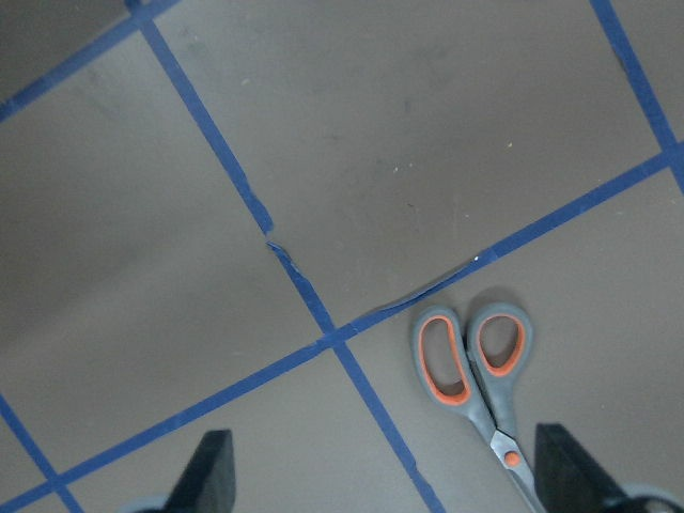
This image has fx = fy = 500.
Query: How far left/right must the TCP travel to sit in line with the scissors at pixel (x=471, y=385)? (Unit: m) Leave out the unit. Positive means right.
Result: +0.071
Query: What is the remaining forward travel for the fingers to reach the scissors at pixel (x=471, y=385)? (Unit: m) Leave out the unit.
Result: 0.164
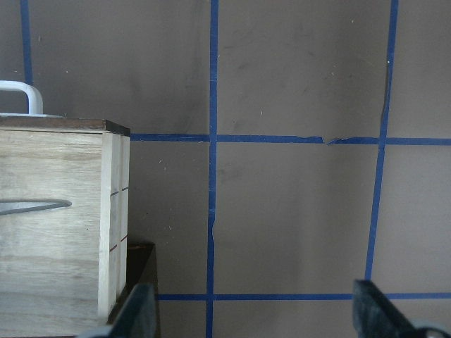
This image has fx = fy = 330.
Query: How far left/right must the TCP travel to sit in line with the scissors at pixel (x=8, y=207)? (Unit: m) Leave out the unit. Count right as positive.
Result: -0.240
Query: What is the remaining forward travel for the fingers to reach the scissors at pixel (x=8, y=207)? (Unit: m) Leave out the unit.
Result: 0.177
